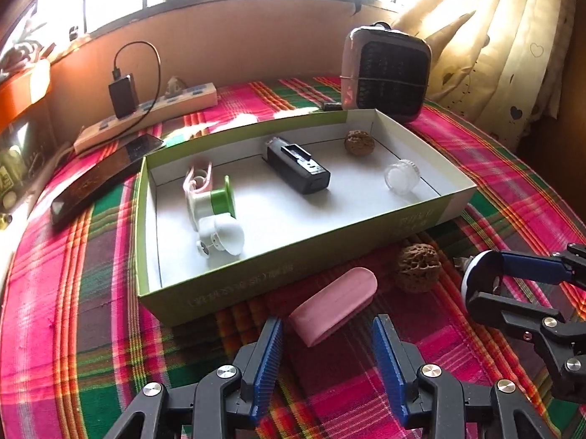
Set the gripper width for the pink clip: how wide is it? Edge to edge, the pink clip spans 2.0 centimetres.
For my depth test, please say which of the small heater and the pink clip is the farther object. Of the small heater and the pink clip, the more remote from the camera is the small heater.
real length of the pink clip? Along its longest axis, the pink clip measures 5.0 centimetres.
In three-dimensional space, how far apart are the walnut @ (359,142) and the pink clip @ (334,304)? The Euclidean distance from the walnut to the pink clip measures 16.9 centimetres.
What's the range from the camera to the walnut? The walnut sits 22.6 centimetres from the camera.
